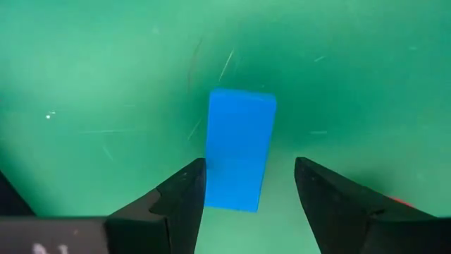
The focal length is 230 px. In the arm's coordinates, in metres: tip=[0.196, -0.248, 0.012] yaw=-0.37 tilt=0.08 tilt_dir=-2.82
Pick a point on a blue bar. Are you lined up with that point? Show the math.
Blue bar: at (239, 159)
Spot straight below the gripper: (248, 168)
Gap right in the image ≈ -0.004 m
Gap up in the image ≈ 0.008 m
Image right, in the arm's axes = (cos(yaw), sin(yaw)) = (cos(-0.37), sin(-0.37)) = (0.932, -0.362)
Image up, in the arm's axes = (-sin(yaw), cos(yaw)) = (0.362, 0.932)
Move = gap right × image right + gap up × image up = -0.004 × (0.932, -0.362) + 0.008 × (0.362, 0.932) = (-0.001, 0.009) m
New position = tip + move = (0.196, -0.248) + (-0.001, 0.009) = (0.195, -0.239) m
Length of the move = √((-0.001)² + 0.009²) = 0.009 m
Lined up (within 0.02 m)? 0.009 < 0.02, so yes
